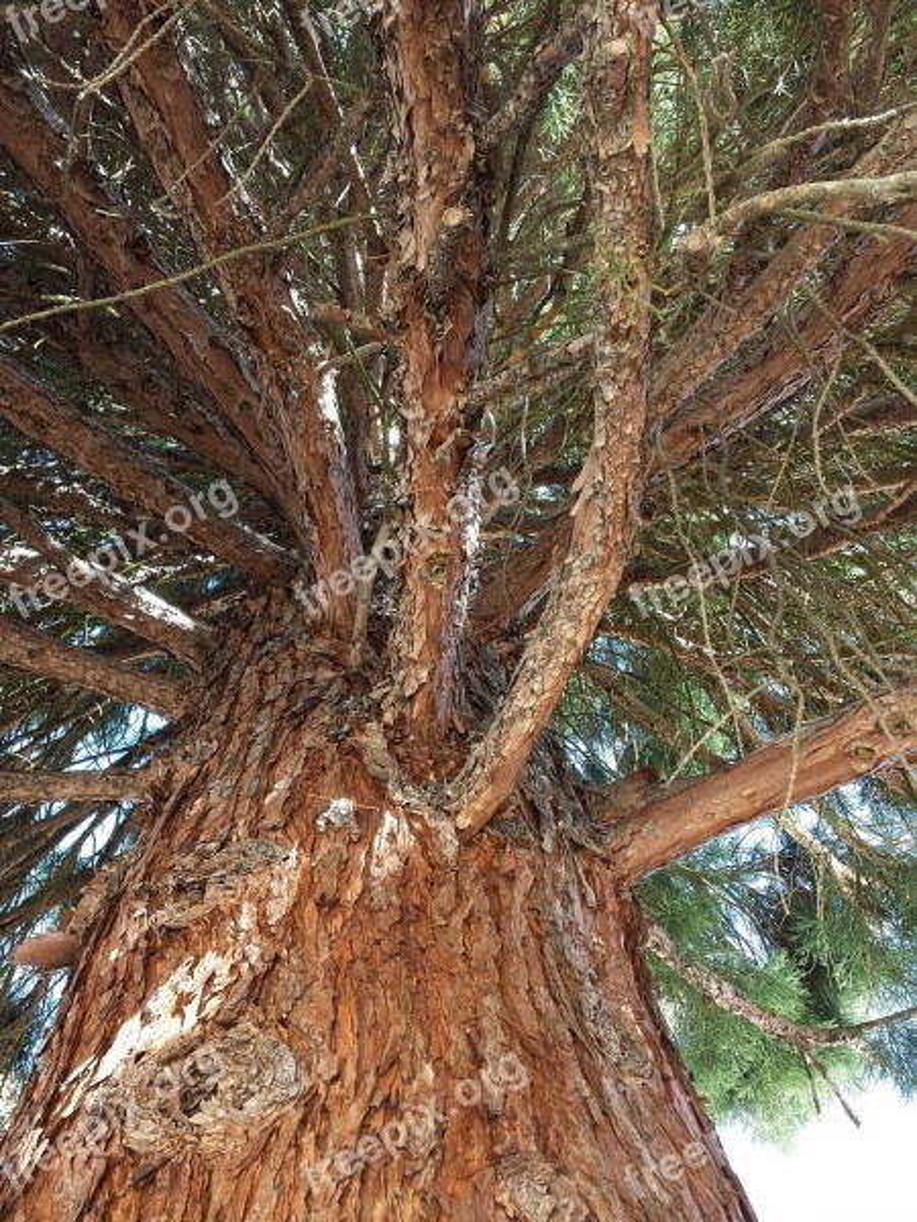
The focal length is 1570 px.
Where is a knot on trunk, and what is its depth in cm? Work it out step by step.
Position in the image: (206, 1094)
Edge pixels: (121, 1119), (298, 1066)
Size in pixels = √((298 - 121)² + (1119 - 1066)²) = 185 px
Real size ≈ 24.0 cm
Distance from the camera = focal length · real size / size in pixels = 1570 · 24.0 / 185 = 203.7 cm
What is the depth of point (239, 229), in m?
2.557
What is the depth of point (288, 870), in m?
2.359
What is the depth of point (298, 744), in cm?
264.7
